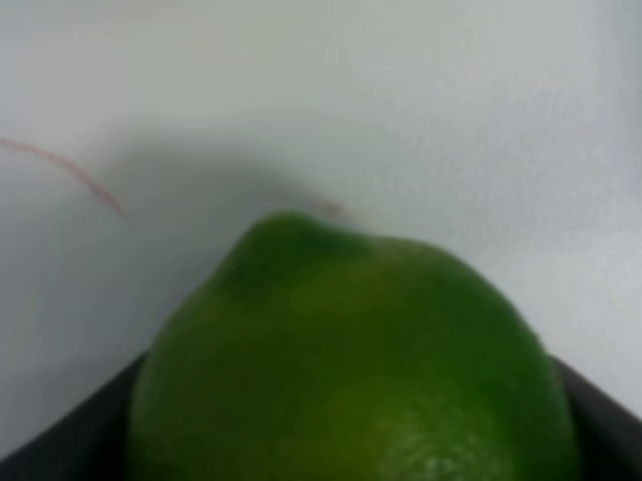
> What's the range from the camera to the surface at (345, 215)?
approx. 12.9 centimeters
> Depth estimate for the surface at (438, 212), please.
approx. 13.1 centimeters
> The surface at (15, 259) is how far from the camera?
approx. 12.2 centimeters
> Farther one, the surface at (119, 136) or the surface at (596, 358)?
the surface at (596, 358)
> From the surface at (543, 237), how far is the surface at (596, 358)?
approx. 3.1 centimeters
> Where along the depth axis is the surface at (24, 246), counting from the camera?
approx. 12.2 centimeters
